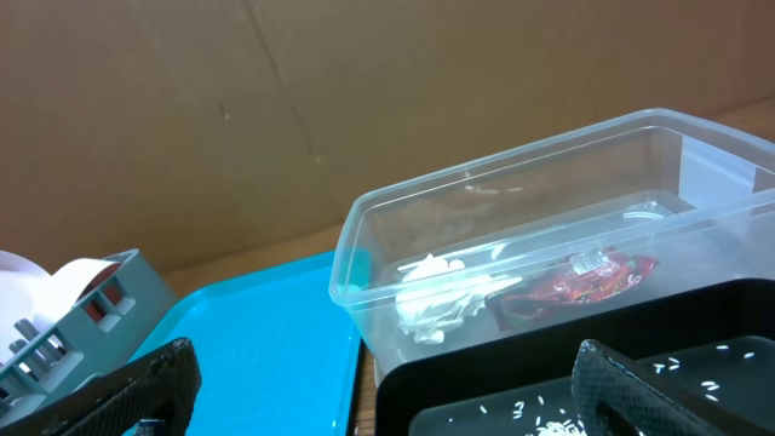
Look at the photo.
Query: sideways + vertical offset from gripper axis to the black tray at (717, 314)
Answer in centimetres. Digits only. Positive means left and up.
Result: -21.7, -9.3
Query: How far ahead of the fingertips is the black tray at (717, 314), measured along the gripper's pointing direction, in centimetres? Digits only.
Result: 13.5
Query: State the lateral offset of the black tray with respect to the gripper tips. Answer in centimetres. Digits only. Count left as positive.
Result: -21.7
